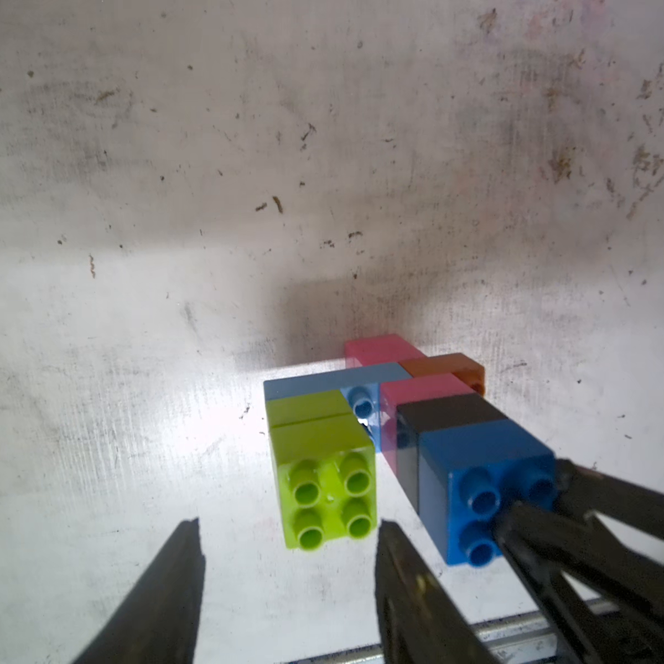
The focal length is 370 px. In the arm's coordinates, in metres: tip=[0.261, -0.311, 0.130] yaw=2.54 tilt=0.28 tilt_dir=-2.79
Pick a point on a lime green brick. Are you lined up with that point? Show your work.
Lime green brick: pixel (326, 460)
Spot straight below the gripper: (277, 482)
Error right in the image: about 0.015 m
Error up in the image: about 0.006 m
Image right, in the arm's axes = (cos(yaw), sin(yaw)) = (cos(2.54), sin(2.54)) = (-0.824, 0.566)
Image up, in the arm's axes = (-sin(yaw), cos(yaw)) = (-0.566, -0.824)
Move = error right * image right + error up * image up = 0.015 * (-0.824, 0.566) + 0.006 * (-0.566, -0.824) = (-0.016, 0.004) m
Goal = tip + move = (0.261, -0.311) + (-0.016, 0.004) = (0.245, -0.307) m
Distance to move = sqrt((-0.016)^2 + 0.004^2) = 0.016 m
Lined up (within 0.02 m)? 0.016 < 0.02, so yes
